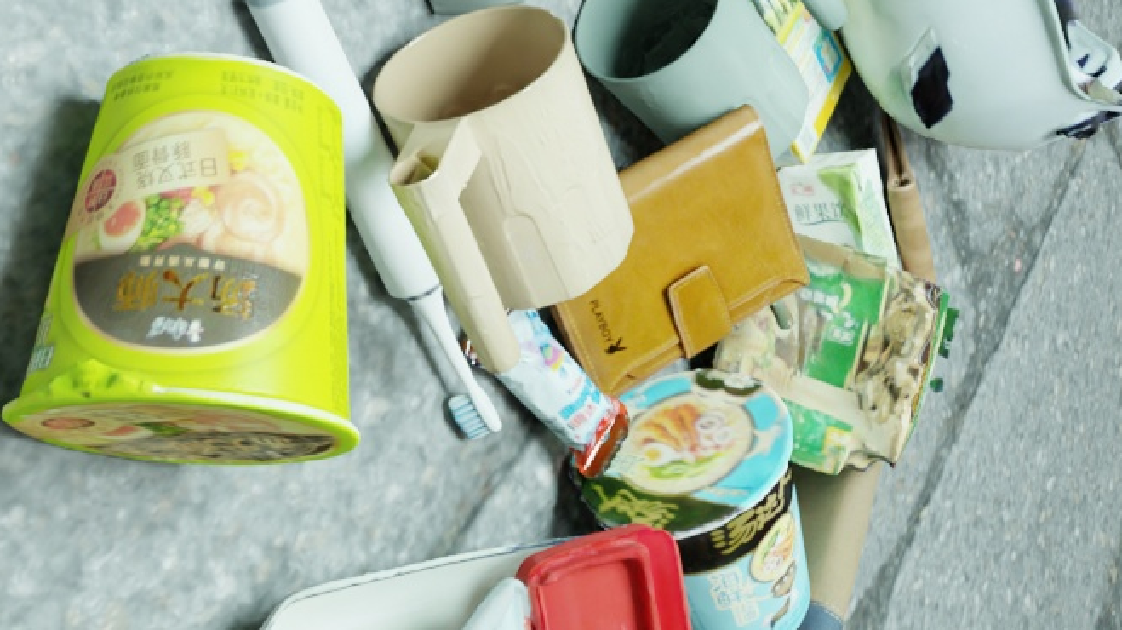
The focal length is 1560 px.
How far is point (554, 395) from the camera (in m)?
0.714
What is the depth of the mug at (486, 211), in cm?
64.7
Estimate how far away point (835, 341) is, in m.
0.802
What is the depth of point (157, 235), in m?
0.475
